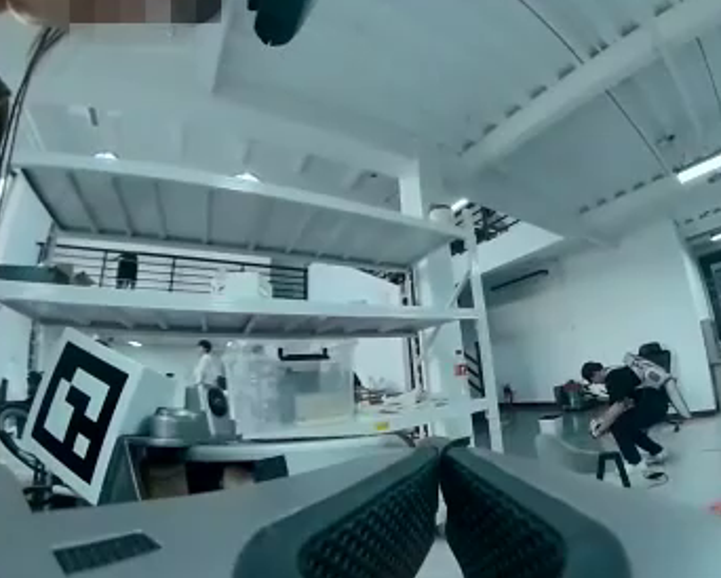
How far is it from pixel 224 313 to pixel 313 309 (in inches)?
11.93

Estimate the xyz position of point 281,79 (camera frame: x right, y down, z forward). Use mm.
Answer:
(-542, -1273, 1794)

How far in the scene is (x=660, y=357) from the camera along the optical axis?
2.845 meters

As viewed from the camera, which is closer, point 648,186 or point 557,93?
point 557,93

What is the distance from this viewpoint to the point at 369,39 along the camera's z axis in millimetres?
1509

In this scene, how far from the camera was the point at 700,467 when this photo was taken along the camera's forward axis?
4.741 feet

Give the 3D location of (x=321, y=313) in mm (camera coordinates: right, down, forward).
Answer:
(-139, 85, 1146)

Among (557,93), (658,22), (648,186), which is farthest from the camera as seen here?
(648,186)

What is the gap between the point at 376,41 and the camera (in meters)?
1.518

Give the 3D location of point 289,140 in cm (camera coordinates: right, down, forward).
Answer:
(-48.0, -93.7, 196.8)

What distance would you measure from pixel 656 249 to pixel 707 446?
270.4cm

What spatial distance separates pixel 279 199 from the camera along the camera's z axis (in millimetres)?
1171

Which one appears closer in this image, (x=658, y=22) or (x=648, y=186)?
(x=658, y=22)

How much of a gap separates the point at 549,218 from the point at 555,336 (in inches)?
91.93

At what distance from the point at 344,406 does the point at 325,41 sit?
1.831m

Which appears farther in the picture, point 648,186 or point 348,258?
point 648,186

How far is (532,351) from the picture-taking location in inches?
185.51

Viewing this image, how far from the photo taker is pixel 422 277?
76.89 inches

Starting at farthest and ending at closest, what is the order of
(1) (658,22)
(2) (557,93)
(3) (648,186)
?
(3) (648,186)
(2) (557,93)
(1) (658,22)

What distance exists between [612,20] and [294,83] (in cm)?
193.5

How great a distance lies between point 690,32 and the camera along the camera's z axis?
31.36 inches

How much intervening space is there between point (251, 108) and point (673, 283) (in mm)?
4995

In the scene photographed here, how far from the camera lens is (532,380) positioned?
4.664m
